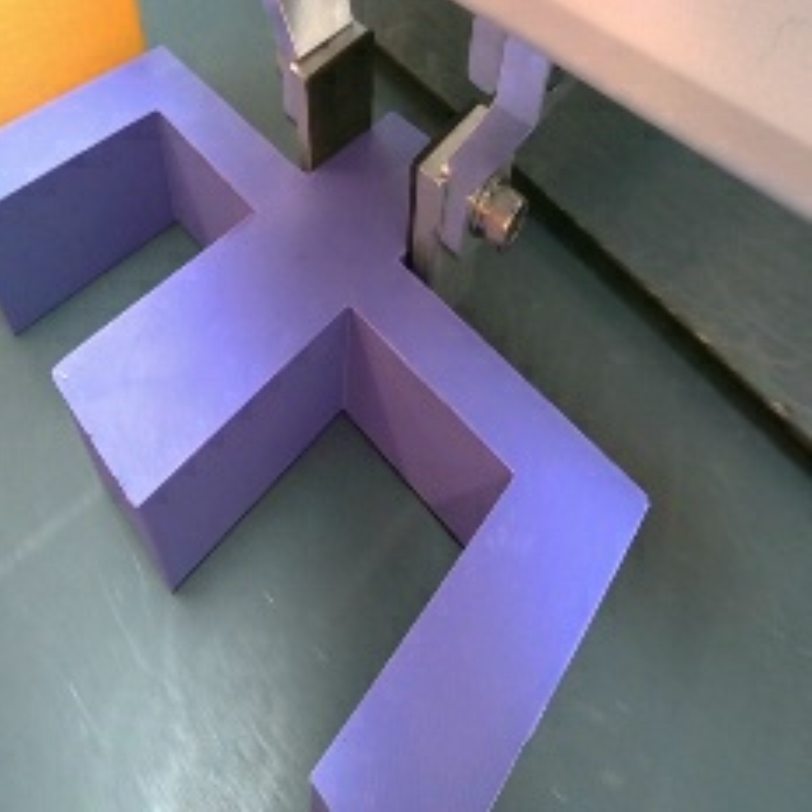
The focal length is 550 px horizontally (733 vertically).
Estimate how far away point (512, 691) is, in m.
0.09
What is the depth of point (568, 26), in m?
0.07
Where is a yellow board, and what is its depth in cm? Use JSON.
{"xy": [15, 15], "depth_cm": 15.4}
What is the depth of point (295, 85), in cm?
13.1
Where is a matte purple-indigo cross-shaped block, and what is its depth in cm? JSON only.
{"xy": [302, 309], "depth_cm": 12.0}
